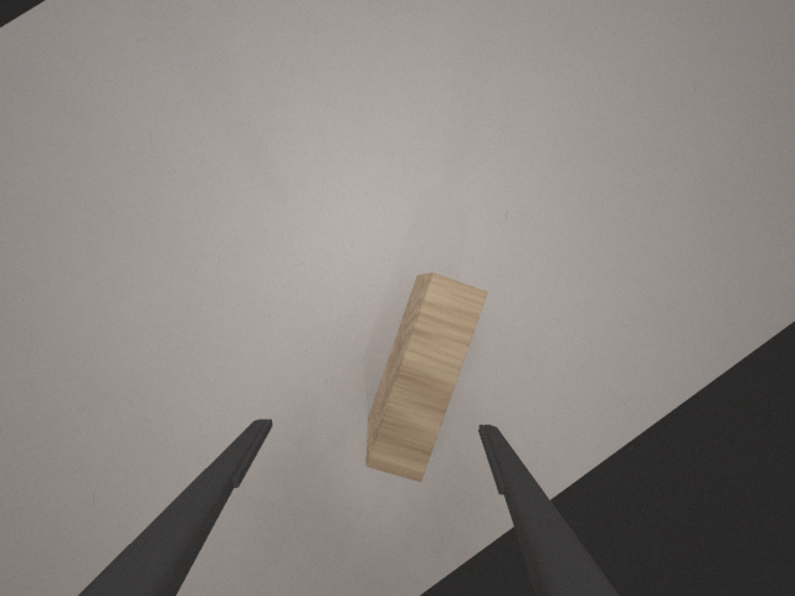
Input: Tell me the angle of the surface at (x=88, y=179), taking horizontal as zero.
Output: Around 0°.
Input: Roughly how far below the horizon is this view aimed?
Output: Around 85°.
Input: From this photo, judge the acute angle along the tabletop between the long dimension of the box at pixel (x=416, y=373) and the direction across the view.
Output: Around 71°.
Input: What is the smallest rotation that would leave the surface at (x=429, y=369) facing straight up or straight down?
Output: Around 0°.
